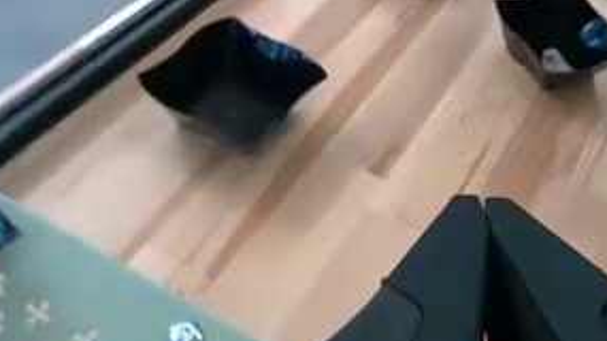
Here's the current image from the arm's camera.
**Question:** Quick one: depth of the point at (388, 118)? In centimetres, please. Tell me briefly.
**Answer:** 46.9 cm or so.

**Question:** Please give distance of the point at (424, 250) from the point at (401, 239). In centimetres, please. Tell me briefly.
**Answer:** Close to 32.7 cm.

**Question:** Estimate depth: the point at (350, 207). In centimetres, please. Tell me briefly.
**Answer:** Roughly 41.9 cm from the viewpoint.

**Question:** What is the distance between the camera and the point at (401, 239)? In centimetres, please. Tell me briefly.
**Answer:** Depth: 40.7 cm.

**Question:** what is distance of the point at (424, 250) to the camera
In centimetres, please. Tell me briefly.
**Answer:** About 8.4 cm from the camera.

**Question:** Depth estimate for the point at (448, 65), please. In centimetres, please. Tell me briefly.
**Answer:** Roughly 50.9 cm from the viewpoint.

